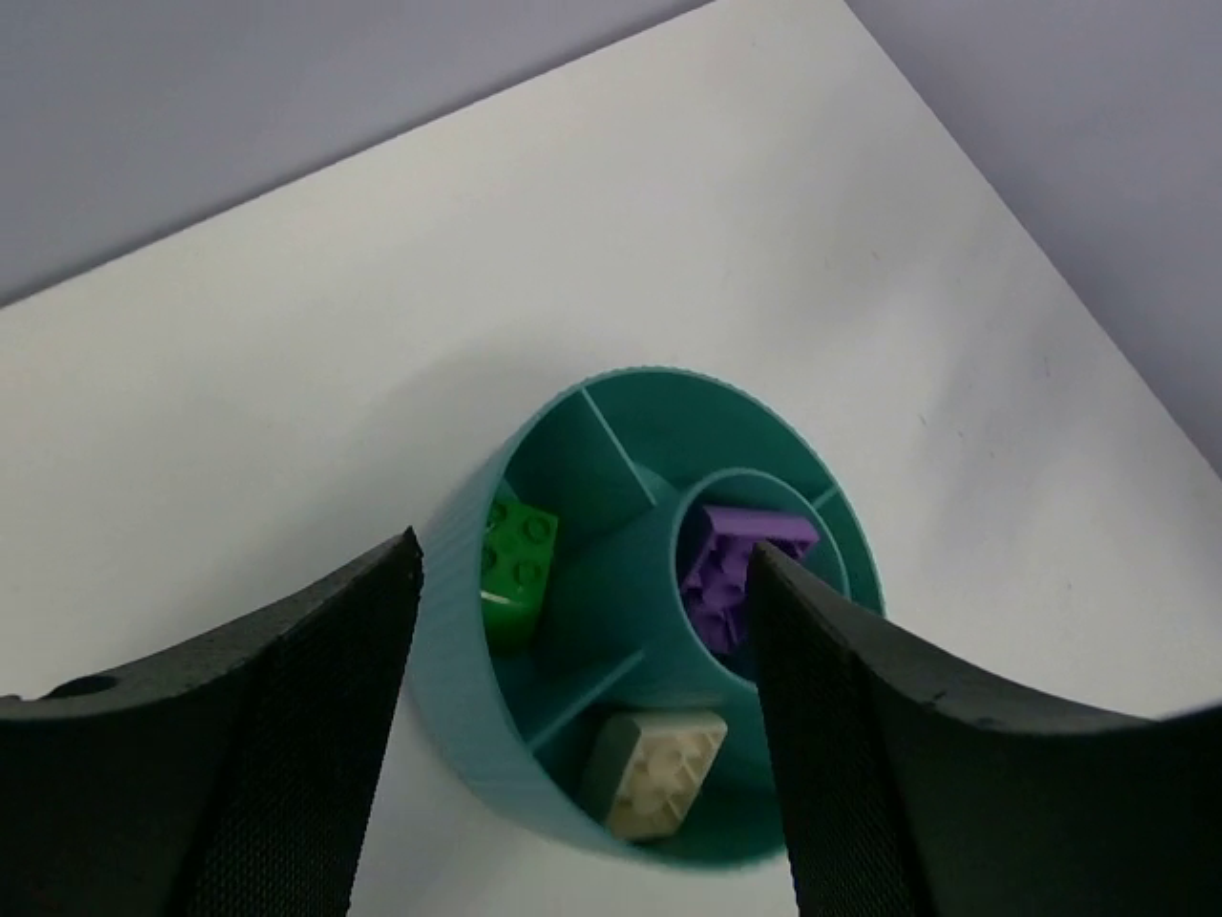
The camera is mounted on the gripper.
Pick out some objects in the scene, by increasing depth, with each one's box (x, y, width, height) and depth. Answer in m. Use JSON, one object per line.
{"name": "purple toy block", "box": [680, 506, 139, 149], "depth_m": 0.212}
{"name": "teal round divided container", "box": [409, 369, 475, 500], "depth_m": 0.223}
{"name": "green toy block", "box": [481, 501, 77, 154], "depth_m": 0.247}

